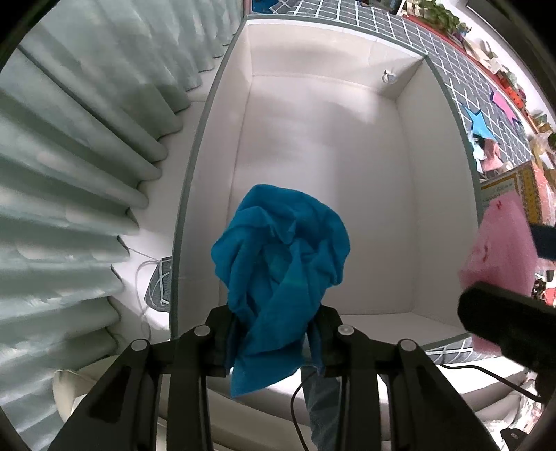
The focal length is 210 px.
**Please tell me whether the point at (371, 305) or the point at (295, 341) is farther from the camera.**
point at (371, 305)

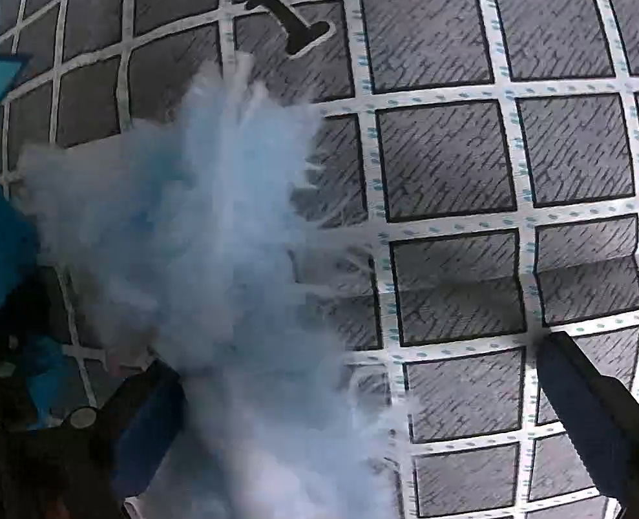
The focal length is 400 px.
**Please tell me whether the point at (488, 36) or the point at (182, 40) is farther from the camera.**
point at (182, 40)

